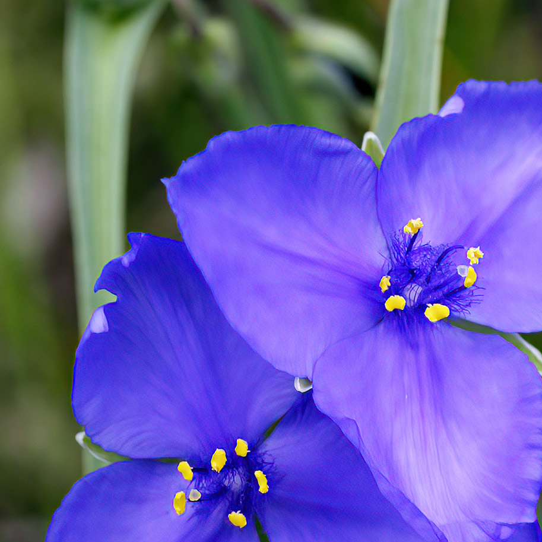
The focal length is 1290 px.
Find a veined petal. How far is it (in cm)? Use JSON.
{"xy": [285, 237], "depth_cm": 10.9}
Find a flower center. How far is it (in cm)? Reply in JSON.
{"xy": [429, 276], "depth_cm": 11.6}
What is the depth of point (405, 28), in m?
0.126
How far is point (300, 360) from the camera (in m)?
0.106
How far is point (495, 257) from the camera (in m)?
0.117
